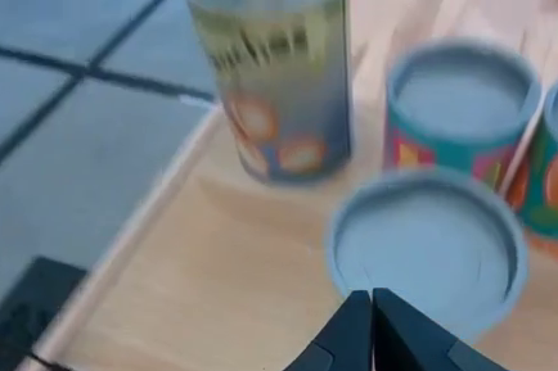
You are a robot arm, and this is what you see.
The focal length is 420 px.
Someone told to hand over the right one of the small teal-and-red can @ 462,84 and the tall can @ 273,40, as seen in this photo, gives the small teal-and-red can @ 462,84. Was that wrong? Answer: no
If the image were flipped top to bottom before planning, on which side, right or left, would the small teal-and-red can @ 462,84 appear? Answer: right
